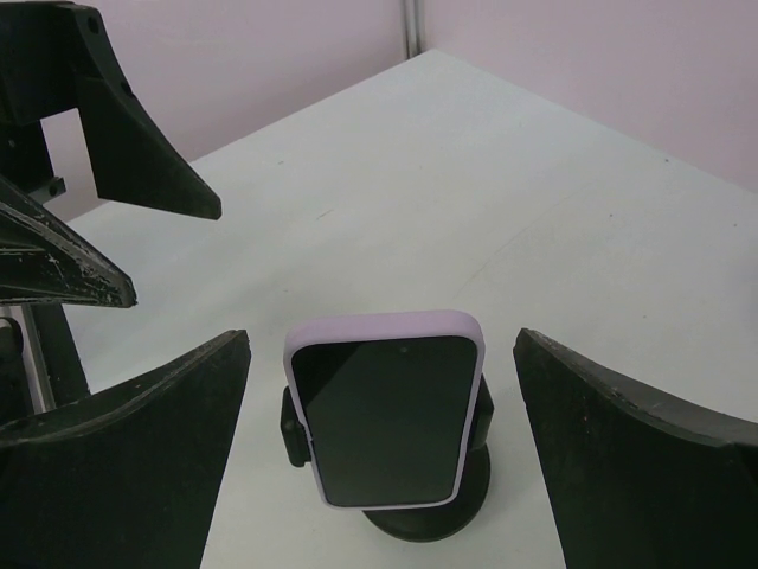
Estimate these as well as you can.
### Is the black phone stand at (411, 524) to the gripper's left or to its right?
right

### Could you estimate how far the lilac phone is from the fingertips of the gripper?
1.6 in

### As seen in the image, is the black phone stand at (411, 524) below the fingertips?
yes

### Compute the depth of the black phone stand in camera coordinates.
13.2 in

